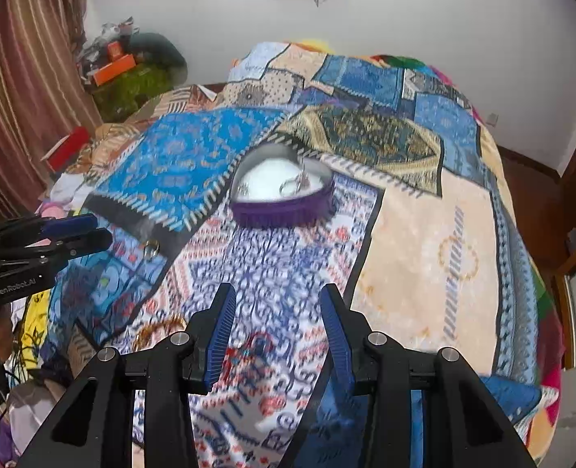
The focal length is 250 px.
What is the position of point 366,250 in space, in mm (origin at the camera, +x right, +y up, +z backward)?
(68, -15, -211)

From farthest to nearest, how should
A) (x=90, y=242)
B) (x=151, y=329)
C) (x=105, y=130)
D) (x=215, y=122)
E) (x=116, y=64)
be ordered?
(x=116, y=64)
(x=105, y=130)
(x=215, y=122)
(x=151, y=329)
(x=90, y=242)

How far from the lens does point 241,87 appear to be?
602mm

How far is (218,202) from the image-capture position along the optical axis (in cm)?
26.9

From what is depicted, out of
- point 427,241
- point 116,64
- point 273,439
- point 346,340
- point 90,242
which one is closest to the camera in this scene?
point 346,340

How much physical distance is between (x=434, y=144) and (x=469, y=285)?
0.229m

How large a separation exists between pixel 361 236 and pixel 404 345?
109 mm

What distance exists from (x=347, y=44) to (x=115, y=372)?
5.131ft

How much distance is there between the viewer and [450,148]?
0.322 metres

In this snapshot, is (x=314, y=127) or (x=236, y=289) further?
(x=314, y=127)

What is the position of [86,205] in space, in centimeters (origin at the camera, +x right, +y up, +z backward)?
(-27.8, 3.9, -26.4)

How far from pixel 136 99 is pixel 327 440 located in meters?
1.540

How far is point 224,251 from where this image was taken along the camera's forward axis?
0.764 ft

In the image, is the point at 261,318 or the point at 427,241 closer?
the point at 261,318

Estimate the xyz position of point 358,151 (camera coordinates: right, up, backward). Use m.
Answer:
(0.095, 0.109, -0.314)

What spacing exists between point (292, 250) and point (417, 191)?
0.178m

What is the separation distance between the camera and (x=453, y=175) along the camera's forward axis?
301 mm

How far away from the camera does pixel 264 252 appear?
0.209 meters

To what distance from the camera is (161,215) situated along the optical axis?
0.241 metres

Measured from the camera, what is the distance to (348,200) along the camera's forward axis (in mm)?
257

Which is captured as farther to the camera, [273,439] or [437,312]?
[437,312]

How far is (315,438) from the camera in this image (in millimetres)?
113

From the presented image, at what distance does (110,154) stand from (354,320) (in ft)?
3.118
